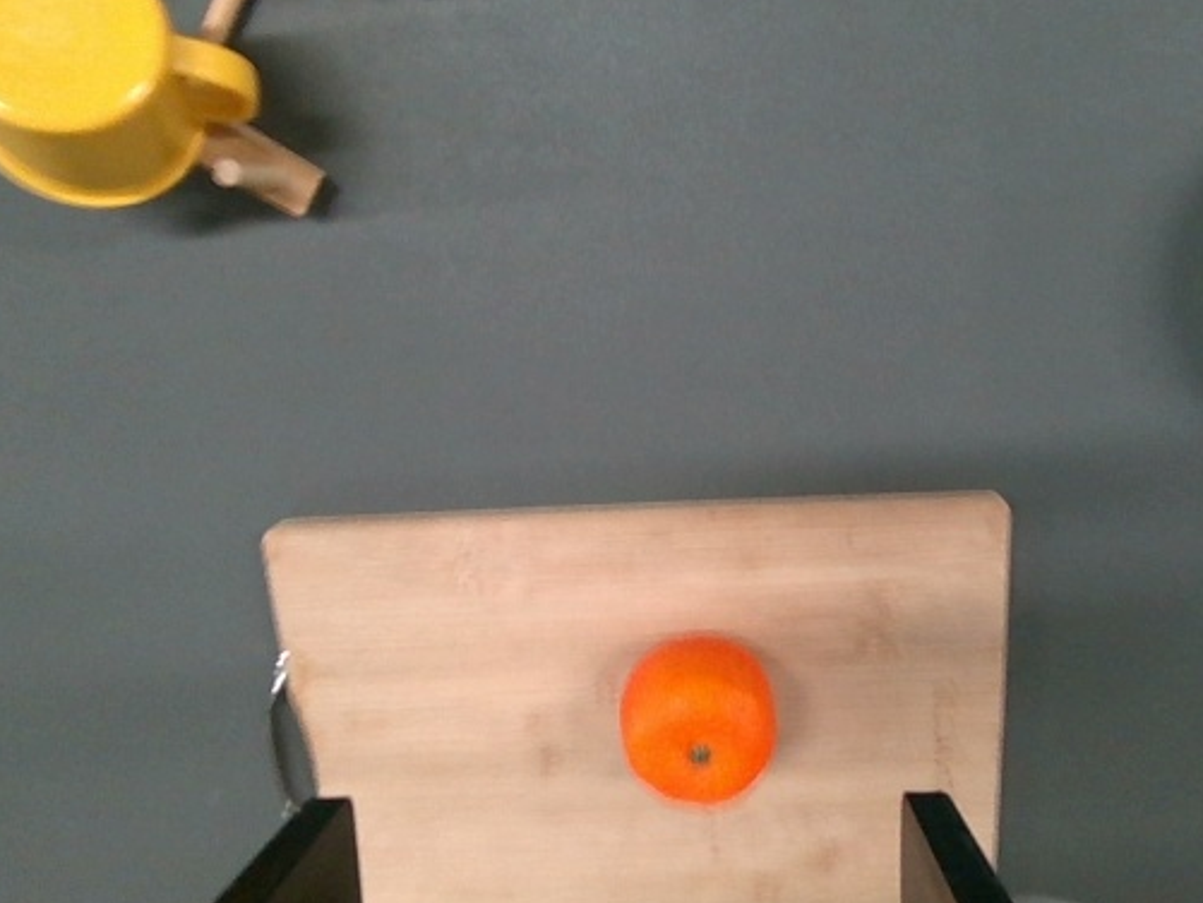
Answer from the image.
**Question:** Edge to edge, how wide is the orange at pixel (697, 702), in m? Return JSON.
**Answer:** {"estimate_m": 0.063}

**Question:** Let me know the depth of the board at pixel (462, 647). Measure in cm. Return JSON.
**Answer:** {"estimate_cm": 42.7}

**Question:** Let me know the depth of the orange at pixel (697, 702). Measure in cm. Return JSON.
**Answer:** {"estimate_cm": 37.3}

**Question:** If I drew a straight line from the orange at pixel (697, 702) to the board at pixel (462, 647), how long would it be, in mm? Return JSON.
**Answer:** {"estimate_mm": 121}

